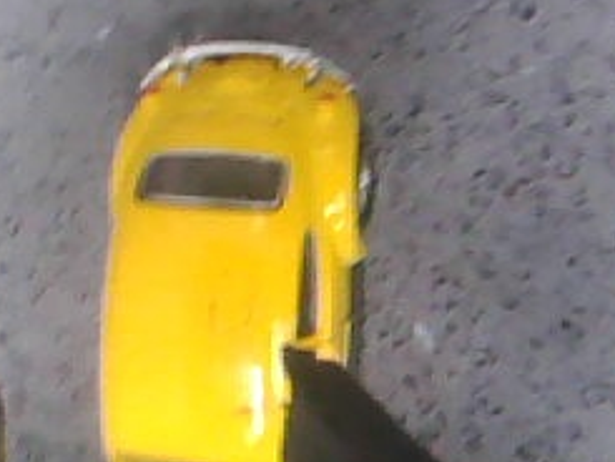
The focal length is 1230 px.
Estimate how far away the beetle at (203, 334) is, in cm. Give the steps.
Real size ~ 4.5 cm
Opposite edges: (105, 326), (352, 348)
Apparent size = sqrt((352 - 105)**2 + (348 - 326)**2) = 248 px
Distance = focal length * real size / apparent size = 1230 * 4.5 / 248 = 22.3 cm
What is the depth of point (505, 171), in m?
0.22
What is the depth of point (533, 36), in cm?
21.7
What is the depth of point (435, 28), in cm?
22.3
